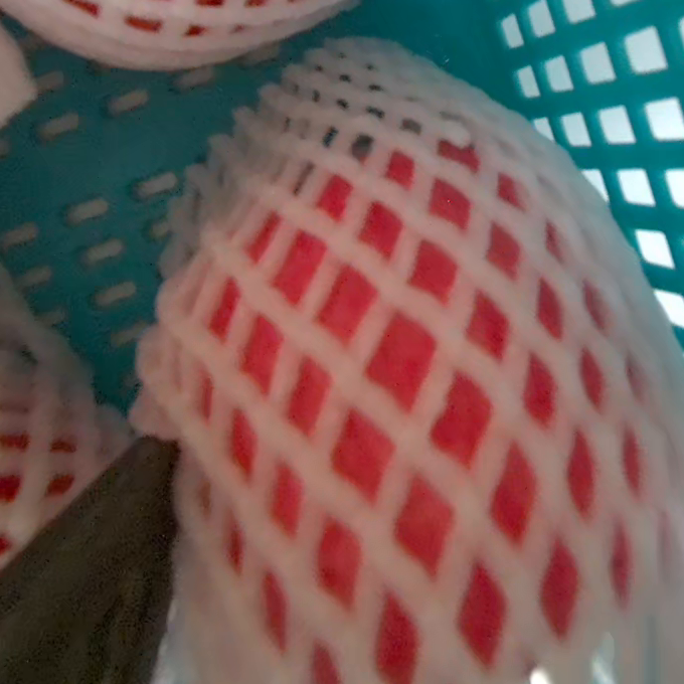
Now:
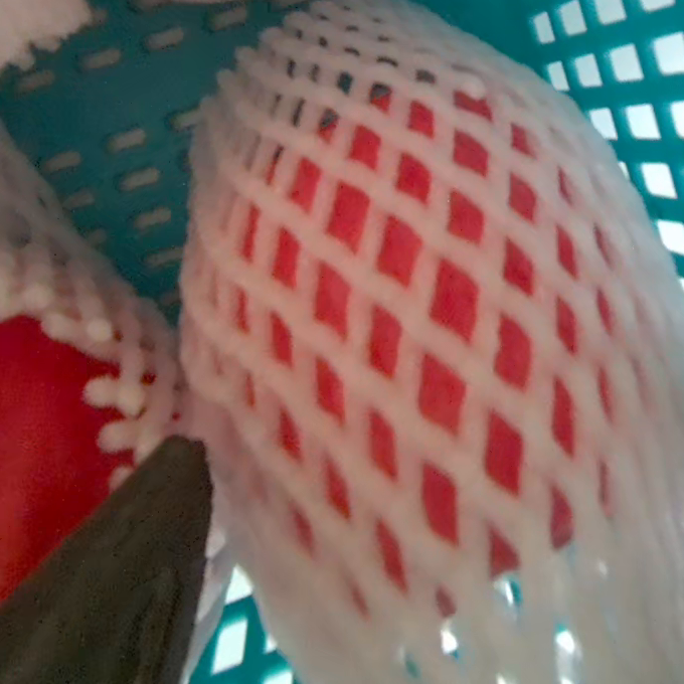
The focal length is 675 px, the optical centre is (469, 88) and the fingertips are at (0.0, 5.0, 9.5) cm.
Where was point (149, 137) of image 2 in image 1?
[111, 207]
